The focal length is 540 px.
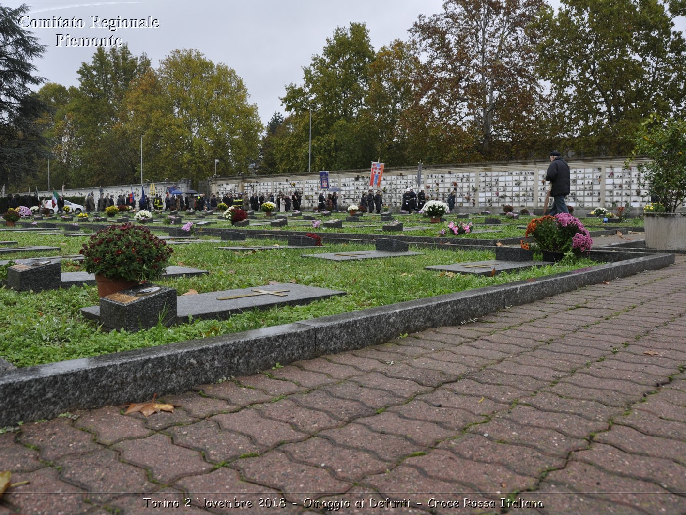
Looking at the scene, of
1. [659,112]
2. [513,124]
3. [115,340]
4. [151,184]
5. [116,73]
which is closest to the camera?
[115,340]

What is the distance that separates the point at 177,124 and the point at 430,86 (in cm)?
2582

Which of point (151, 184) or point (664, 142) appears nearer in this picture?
point (664, 142)

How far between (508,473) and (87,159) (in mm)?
71539

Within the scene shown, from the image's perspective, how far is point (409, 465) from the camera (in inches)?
90.9

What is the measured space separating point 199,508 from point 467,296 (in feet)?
11.9

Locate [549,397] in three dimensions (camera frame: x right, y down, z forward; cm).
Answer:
(119, 81, 310)

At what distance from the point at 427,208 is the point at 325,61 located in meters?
34.6

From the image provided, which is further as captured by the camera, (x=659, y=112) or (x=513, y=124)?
(x=513, y=124)

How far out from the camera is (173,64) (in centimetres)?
5230

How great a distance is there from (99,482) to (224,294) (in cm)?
345

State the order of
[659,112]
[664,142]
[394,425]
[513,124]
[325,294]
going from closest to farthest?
[394,425], [325,294], [664,142], [659,112], [513,124]

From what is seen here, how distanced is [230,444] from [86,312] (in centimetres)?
269

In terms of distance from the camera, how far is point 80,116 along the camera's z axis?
210ft

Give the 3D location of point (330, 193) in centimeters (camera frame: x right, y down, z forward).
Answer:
(-97, -492, 4135)

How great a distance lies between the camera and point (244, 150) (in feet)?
173

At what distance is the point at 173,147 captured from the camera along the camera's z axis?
5327 centimetres

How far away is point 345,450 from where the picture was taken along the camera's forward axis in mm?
2443

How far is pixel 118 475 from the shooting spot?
7.21ft

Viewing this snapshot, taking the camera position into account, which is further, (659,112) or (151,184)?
(151,184)

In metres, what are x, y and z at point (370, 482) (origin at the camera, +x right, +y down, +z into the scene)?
(0.11, 0.91, 2.17)

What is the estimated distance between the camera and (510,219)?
74.3ft

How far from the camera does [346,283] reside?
259 inches
